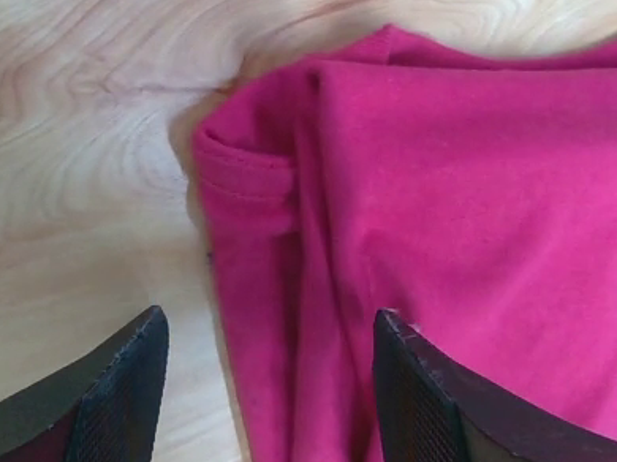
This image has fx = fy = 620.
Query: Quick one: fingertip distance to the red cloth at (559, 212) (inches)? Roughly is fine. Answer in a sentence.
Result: The straight-line distance between the gripper tips and the red cloth at (559, 212) is 4 inches.
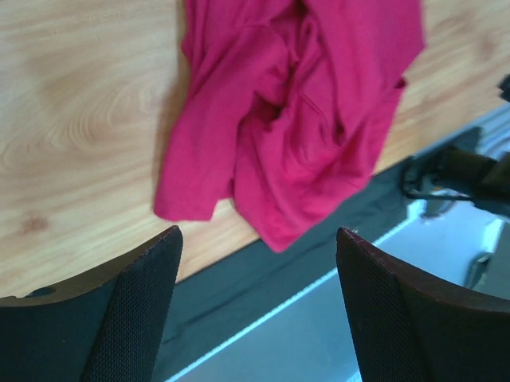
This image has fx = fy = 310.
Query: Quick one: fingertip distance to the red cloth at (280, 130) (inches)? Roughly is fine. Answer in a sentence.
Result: The straight-line distance between the gripper tips and the red cloth at (280, 130) is 5 inches.
